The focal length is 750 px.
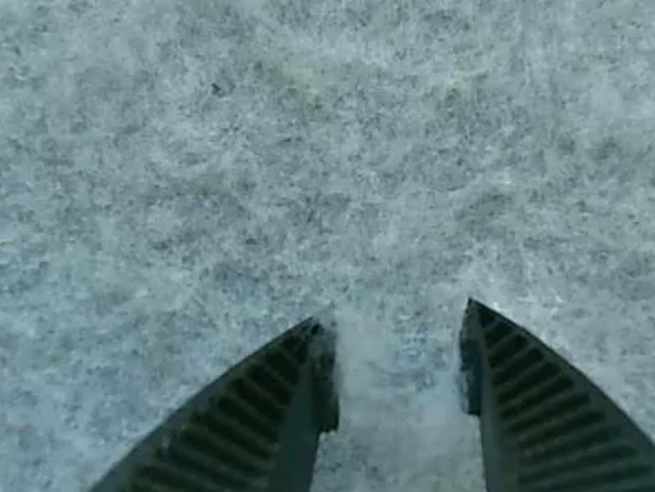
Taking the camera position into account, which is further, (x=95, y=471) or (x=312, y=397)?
(x=95, y=471)

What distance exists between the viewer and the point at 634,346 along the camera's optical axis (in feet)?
0.405

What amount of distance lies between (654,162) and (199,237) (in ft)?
0.262

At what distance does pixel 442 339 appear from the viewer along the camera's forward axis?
128 mm

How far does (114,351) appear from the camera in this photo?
0.442ft

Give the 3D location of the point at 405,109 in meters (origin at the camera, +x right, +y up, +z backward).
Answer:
(0.014, 0.024, -0.131)

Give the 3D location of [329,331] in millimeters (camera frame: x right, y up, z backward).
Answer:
(0, -14, -129)

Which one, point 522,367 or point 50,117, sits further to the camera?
point 50,117

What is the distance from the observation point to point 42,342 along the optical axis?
5.37 inches

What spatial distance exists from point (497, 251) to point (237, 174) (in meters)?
0.047

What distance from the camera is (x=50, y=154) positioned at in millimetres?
139

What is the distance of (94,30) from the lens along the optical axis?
13.9 centimetres

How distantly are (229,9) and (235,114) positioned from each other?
0.063 feet

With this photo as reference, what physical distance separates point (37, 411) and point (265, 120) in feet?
0.210

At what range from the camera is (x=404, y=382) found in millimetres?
128

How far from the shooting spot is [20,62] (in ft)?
0.461

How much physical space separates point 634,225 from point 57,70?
0.106 m

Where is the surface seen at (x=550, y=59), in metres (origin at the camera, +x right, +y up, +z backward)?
(0.039, 0.033, -0.128)

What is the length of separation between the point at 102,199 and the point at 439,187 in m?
0.060

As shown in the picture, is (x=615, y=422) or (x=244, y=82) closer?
(x=615, y=422)

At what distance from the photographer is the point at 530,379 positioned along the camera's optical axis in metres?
0.111
